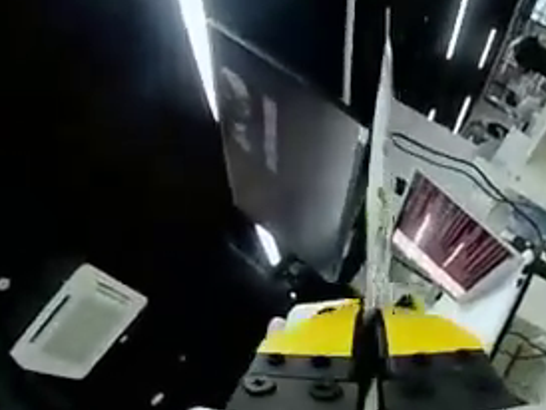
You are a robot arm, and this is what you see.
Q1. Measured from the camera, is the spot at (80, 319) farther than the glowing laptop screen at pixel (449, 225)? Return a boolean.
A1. true

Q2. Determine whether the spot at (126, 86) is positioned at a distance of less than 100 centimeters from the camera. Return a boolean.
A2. false

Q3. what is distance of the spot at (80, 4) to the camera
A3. 181.1 centimeters

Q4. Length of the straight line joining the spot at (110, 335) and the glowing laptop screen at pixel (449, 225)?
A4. 315.9 centimeters

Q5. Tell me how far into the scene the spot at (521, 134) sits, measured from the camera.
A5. 335.7 centimeters

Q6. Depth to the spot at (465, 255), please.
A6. 73.4 centimeters

